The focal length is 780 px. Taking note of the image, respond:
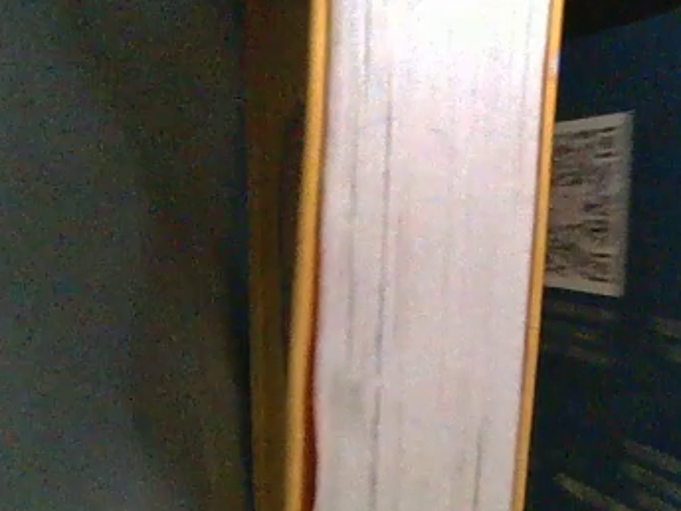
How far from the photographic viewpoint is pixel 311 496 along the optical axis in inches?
2.00

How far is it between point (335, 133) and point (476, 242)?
0.01 m

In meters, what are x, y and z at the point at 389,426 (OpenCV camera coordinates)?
(0.003, 0.011, 0.051)

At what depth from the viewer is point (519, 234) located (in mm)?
52

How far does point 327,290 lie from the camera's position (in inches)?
1.95

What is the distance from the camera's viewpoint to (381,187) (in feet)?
0.16

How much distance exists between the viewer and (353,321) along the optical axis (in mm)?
50

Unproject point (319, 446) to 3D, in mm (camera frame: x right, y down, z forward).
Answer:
(-1, 12, 50)

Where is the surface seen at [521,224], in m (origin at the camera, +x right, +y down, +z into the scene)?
(0.012, -0.002, 0.052)

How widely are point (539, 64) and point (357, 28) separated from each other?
1.2 cm

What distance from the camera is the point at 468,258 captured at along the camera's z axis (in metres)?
0.05

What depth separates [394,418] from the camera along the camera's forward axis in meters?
0.05

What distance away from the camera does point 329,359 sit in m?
0.05

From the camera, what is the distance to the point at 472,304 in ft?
0.17
